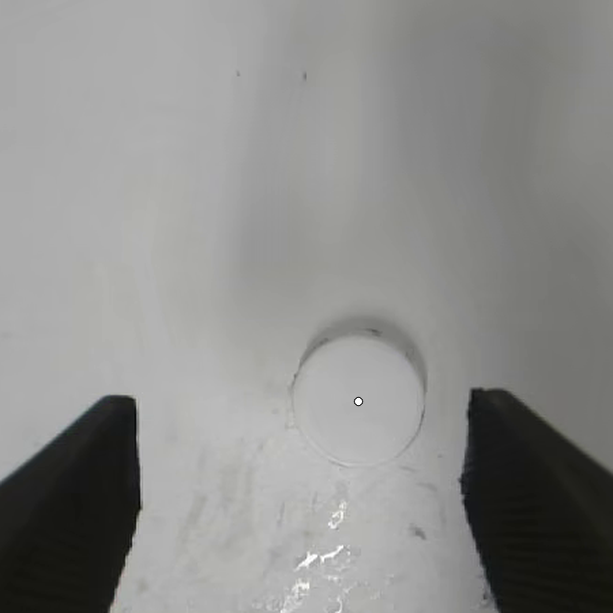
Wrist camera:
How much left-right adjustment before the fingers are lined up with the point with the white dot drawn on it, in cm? Right: 1.8 cm.
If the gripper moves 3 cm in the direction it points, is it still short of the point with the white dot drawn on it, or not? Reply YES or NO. YES.
